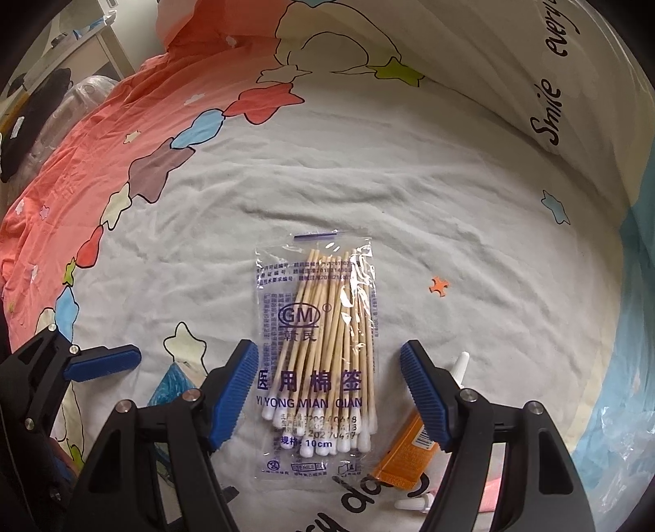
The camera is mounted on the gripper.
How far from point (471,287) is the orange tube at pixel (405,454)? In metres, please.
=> About 0.094 meters apart.
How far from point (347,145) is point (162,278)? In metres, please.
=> About 0.157 meters apart.
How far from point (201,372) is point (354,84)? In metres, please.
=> About 0.274 meters apart.
